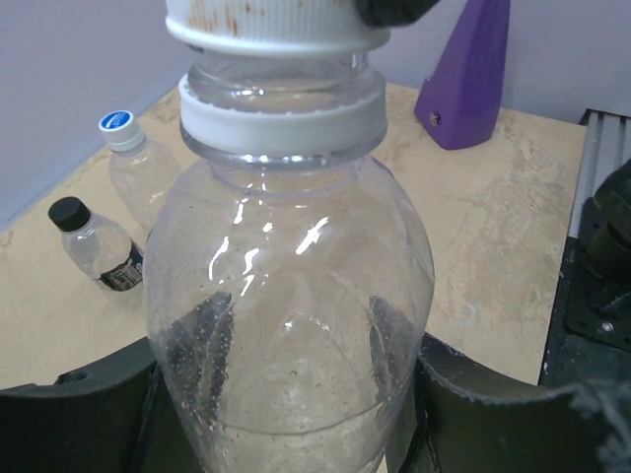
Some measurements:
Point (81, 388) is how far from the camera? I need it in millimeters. about 63 millimeters
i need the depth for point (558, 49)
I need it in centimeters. about 55.1 centimeters
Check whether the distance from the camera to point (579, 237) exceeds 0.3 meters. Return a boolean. true
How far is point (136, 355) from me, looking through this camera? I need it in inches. about 3.4 inches
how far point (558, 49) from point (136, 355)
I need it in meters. about 0.675 meters
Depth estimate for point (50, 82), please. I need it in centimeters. about 56.9 centimeters
